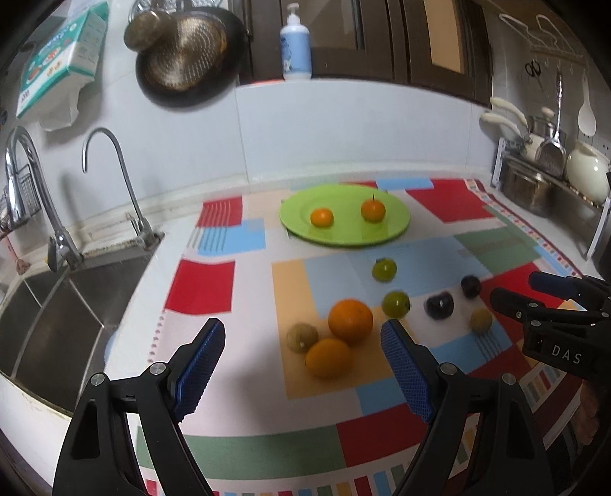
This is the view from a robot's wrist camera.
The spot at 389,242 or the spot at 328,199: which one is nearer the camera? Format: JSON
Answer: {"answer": "spot at 389,242"}
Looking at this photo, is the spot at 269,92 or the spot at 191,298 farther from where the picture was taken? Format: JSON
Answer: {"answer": "spot at 269,92"}
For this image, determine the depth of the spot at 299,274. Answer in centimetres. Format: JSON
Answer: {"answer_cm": 28.7}
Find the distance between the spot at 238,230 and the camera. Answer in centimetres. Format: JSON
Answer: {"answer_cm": 38.6}
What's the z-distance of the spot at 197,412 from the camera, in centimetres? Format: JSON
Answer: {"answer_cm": 15.2}
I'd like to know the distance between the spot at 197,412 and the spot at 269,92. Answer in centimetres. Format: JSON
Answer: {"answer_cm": 49.6}
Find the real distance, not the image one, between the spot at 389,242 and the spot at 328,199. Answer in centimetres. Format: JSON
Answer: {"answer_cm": 16.3}
